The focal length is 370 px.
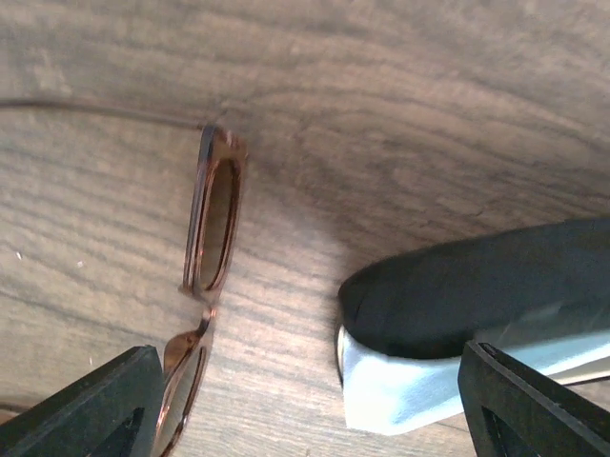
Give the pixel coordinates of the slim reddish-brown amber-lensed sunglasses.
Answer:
(217, 225)

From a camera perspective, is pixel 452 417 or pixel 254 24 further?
pixel 452 417

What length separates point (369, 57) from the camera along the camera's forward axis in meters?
0.160

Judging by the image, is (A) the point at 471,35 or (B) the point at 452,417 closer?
(A) the point at 471,35

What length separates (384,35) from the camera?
0.524 ft

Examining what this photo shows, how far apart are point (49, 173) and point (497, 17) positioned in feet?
0.671

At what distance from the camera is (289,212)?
16.6 centimetres

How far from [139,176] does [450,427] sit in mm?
191

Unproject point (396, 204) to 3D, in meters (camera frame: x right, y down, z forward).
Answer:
(0.040, -0.013, 0.170)

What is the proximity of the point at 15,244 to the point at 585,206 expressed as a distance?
0.851 feet

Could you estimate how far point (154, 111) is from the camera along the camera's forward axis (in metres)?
0.155

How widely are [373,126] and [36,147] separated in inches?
5.58

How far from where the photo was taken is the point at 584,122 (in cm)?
17.3

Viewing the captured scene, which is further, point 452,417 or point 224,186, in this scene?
point 452,417

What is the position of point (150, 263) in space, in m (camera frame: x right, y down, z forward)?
(-0.070, 0.014, 0.163)

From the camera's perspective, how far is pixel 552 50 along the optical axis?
0.167 metres

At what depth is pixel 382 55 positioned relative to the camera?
161mm

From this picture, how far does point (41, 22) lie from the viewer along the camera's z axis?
147 mm
